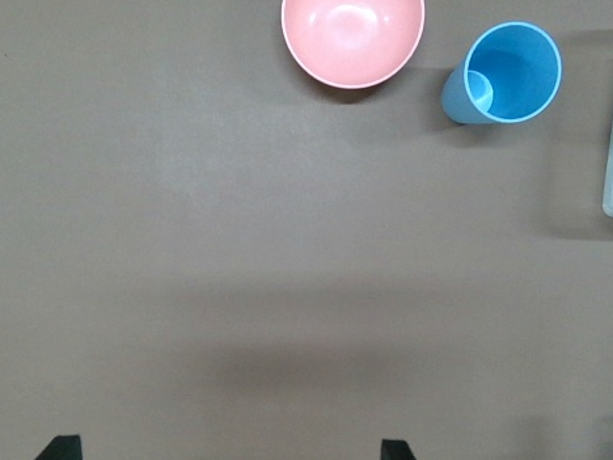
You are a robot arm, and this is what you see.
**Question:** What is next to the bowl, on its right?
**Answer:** A cup

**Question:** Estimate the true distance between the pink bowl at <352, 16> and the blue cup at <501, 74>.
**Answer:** 16 cm

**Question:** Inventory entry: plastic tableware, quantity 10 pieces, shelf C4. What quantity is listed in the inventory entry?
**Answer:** 10 pieces

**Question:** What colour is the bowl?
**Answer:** The bowl is pink.

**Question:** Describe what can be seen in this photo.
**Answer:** A pink bowl and a blue cup sit near the top of a plain grey-brown surface, most of which is empty. The edge of a pale object shows at the right side. Two dark gripper tips are visible along the bottom edge.

